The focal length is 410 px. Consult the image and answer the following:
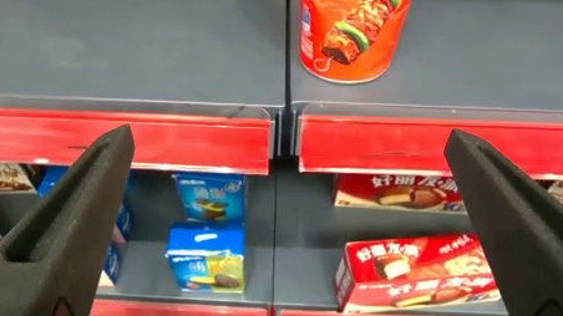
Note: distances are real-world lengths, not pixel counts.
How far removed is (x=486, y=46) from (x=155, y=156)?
25.6 cm

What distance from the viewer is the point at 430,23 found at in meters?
0.324

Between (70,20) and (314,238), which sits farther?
(314,238)

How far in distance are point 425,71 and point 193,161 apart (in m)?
0.174

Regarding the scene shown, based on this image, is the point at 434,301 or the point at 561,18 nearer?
the point at 561,18

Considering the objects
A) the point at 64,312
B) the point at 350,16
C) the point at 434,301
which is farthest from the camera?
the point at 434,301

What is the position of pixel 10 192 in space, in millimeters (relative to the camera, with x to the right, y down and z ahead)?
(-448, 57, 647)

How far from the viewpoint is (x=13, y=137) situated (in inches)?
10.60

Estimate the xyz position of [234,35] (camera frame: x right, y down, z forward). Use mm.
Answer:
(-36, -93, 306)

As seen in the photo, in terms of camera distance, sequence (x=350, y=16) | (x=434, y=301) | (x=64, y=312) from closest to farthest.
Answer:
(x=64, y=312)
(x=350, y=16)
(x=434, y=301)

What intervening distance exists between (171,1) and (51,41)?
9.9cm

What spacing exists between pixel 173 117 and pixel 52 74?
0.098m

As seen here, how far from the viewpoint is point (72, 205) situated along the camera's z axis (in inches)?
3.40

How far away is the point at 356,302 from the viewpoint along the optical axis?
53.2cm

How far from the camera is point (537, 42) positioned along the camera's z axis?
31.2 centimetres

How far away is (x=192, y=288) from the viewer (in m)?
0.556

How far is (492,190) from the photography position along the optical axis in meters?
0.100

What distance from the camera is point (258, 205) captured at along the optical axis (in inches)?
26.09

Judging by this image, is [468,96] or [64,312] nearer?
[64,312]

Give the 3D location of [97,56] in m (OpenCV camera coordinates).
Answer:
(-0.135, -0.074, 0.290)

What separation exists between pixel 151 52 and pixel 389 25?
0.550 ft

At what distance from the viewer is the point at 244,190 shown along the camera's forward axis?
22.23 inches

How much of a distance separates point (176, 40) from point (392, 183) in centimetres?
42.4
